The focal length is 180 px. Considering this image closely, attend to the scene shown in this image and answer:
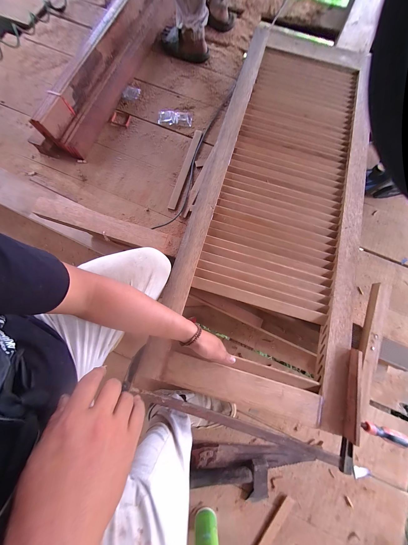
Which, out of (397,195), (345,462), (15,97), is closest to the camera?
(345,462)

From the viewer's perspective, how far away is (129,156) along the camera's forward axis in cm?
77.2

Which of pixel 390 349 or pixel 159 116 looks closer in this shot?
pixel 390 349

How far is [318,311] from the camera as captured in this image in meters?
0.492

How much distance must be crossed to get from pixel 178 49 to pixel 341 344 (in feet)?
4.252

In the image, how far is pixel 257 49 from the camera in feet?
2.265

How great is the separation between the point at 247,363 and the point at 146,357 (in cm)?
25.0

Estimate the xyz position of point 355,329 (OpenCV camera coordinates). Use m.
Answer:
(0.427, 0.160, 0.509)

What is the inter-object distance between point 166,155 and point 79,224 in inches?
19.06

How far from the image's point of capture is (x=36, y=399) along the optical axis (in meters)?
0.200

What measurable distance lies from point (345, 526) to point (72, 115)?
5.512ft

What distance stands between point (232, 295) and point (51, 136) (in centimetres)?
90.4

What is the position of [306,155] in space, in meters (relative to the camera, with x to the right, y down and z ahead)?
(0.350, -0.399, 0.618)

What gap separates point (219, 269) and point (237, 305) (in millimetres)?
128

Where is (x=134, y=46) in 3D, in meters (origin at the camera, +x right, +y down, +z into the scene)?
(-0.300, -0.979, 0.781)

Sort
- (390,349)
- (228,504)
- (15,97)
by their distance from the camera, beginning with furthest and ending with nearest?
(15,97)
(228,504)
(390,349)

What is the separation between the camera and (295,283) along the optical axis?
19.86 inches

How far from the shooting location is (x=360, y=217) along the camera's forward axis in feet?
1.788

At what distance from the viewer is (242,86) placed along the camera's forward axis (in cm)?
63.5

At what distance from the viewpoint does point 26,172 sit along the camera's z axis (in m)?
0.759

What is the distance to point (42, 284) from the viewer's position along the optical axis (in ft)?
0.742

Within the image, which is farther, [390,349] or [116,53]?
[116,53]
